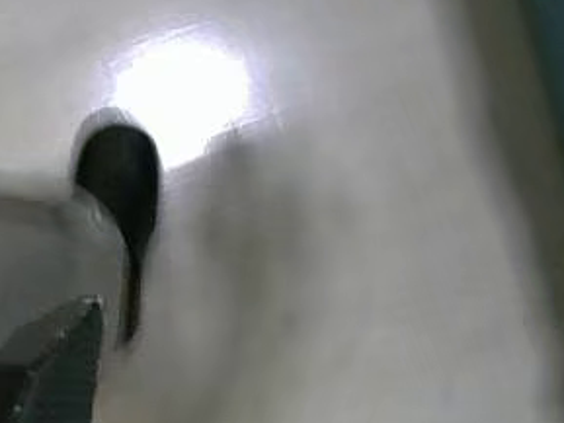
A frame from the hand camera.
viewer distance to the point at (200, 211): 25.5 in.
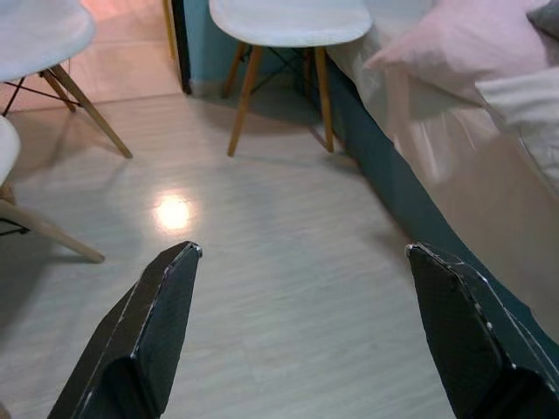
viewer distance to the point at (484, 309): 2.9 in.
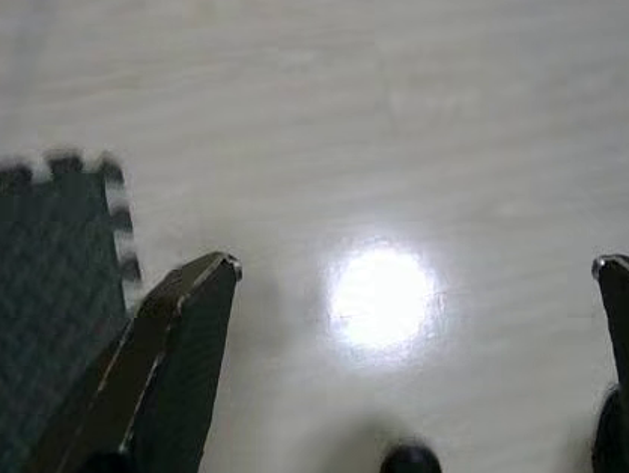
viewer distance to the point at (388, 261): 26.3 in.
